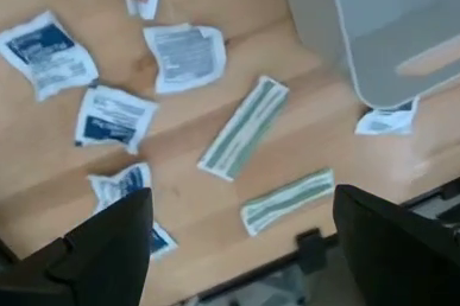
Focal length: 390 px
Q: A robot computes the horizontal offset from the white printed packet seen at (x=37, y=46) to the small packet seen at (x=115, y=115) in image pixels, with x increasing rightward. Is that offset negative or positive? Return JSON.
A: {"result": "positive"}
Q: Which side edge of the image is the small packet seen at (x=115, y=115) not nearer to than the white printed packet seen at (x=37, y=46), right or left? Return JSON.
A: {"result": "left"}
